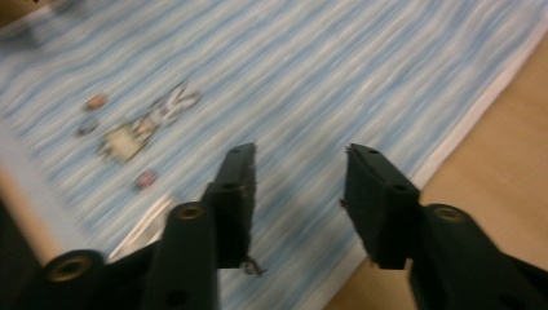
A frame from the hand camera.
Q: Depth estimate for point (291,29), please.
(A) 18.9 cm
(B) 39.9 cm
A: (A) 18.9 cm
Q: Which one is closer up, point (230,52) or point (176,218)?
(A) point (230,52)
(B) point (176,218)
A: (B) point (176,218)
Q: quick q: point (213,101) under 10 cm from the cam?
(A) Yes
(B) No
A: (B) No
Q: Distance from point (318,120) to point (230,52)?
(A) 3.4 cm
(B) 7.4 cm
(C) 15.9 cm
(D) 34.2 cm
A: (B) 7.4 cm
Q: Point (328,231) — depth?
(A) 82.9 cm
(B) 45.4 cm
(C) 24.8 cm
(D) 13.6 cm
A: (D) 13.6 cm
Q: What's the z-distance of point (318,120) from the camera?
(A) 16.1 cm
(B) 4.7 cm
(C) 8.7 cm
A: (A) 16.1 cm
